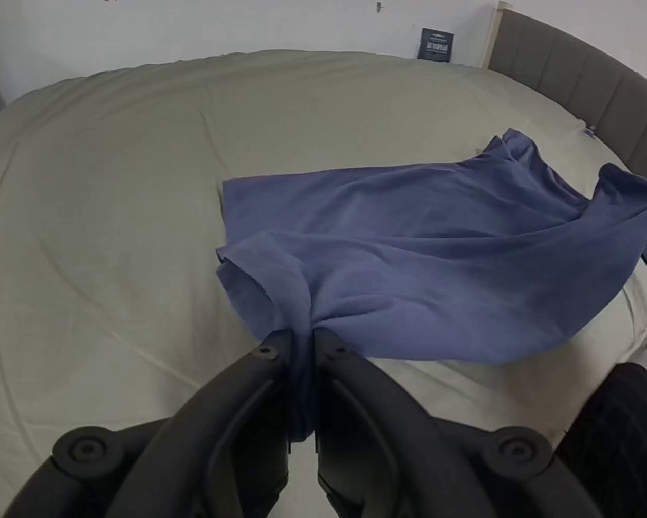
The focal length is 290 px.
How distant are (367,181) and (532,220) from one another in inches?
9.15

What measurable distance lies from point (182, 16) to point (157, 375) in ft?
3.40

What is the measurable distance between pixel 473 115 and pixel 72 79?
1242 mm

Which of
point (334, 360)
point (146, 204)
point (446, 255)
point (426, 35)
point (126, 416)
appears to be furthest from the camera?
point (426, 35)

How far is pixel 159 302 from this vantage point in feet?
0.85

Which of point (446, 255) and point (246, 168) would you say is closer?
point (446, 255)

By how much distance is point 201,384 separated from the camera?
0.22 metres

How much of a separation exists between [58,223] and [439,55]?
1419 mm

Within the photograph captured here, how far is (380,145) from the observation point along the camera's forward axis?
460 millimetres

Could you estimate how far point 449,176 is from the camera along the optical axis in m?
0.37

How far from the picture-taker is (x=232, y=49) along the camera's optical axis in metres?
0.80

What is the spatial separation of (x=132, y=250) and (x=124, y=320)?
0.09 meters

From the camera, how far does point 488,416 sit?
9.23 inches

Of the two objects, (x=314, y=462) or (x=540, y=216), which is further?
(x=540, y=216)

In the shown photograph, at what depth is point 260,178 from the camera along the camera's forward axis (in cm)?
36.4

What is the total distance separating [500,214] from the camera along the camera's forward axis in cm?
34.0

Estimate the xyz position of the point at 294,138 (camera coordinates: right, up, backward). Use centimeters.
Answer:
(-4.6, 19.5, -44.2)

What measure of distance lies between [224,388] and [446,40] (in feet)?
4.68

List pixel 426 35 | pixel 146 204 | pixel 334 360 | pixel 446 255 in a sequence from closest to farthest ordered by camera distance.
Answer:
pixel 334 360 → pixel 446 255 → pixel 146 204 → pixel 426 35

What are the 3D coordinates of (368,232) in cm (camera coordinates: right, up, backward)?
(4.9, 2.8, -31.1)

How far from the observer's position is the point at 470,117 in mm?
583

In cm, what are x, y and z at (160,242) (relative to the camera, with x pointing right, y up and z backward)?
(-18.4, 1.4, -29.7)

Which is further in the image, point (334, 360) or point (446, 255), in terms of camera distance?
point (446, 255)
